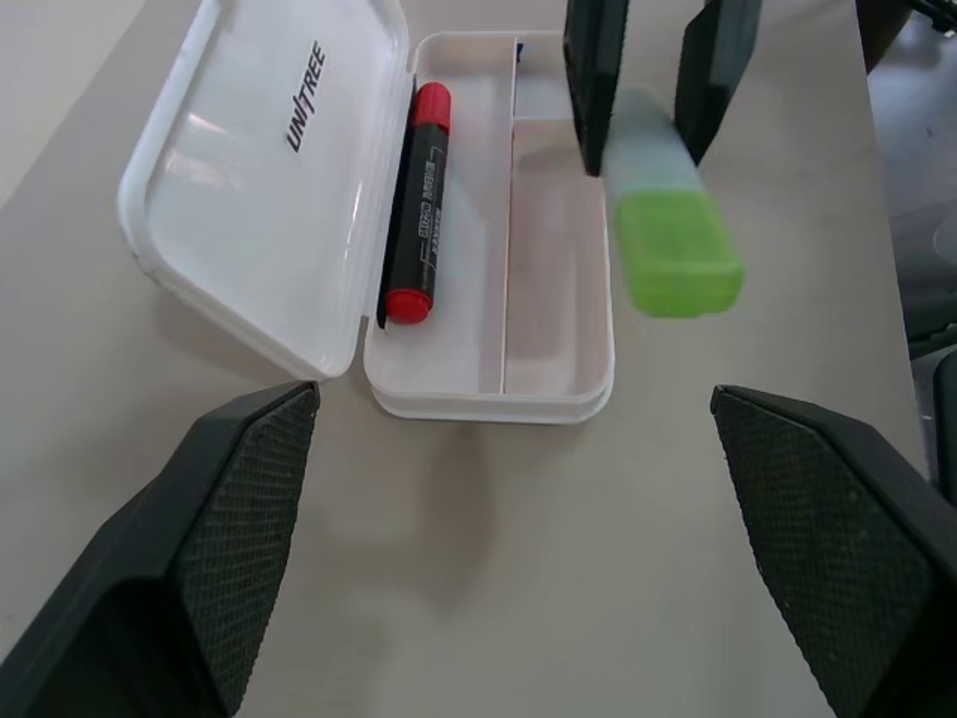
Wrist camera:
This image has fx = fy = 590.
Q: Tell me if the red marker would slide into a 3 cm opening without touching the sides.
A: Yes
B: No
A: A: Yes
